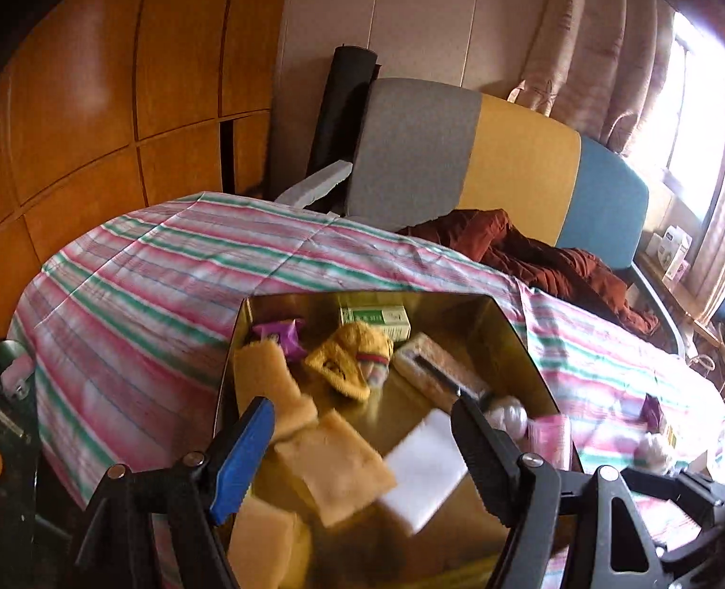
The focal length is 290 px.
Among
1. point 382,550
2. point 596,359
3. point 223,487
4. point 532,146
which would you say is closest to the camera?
point 223,487

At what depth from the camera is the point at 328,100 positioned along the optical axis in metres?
0.93

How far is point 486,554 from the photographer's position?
0.475 feet

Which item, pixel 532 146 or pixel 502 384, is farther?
pixel 532 146

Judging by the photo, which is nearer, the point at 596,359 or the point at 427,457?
the point at 427,457

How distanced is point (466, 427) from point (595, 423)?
304 millimetres

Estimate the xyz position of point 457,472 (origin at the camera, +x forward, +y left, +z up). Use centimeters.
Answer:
(18.1, -7.3, -13.2)

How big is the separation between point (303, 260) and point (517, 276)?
0.40 metres

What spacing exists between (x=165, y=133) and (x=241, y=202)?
453 mm

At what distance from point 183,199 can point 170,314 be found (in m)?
0.43

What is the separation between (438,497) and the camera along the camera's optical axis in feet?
0.53

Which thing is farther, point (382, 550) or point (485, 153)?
point (485, 153)

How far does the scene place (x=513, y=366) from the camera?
0.26 m

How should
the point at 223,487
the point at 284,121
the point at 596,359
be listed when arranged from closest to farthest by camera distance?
the point at 223,487 → the point at 596,359 → the point at 284,121

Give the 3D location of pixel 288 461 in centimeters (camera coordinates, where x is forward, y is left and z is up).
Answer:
(16.4, 4.9, -10.8)

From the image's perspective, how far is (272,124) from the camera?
1163 millimetres

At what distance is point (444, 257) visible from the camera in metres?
0.47

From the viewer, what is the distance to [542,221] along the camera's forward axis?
0.83 metres

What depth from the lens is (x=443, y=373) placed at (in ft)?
0.86

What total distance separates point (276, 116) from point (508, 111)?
1001 millimetres

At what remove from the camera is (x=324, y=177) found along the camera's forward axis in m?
0.79

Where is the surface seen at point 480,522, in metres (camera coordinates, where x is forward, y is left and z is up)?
(0.168, -0.097, -0.182)

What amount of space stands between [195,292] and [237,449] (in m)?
0.33
